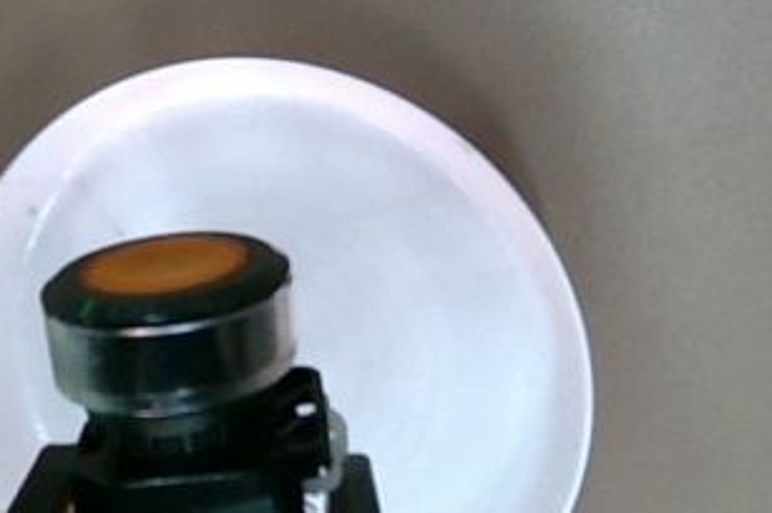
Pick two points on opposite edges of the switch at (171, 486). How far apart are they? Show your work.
Physical size ≈ 3.2 cm
Opposite edges: (76, 494), (304, 476)
Apparent size = √((304 - 76)² + (494 - 476)²) = 229 px
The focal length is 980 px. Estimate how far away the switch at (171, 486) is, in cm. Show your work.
Distance from the camera = focal length · physical size / apparent size = 980 · 3.2 / 229 = 13.7 cm
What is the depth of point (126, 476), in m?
0.131
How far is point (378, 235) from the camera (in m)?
0.272
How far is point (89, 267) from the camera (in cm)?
14.4
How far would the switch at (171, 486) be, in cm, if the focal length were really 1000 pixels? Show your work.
Distance from the camera = focal length · physical size / apparent size = 1000 · 3.2 / 229 = 14.0 cm
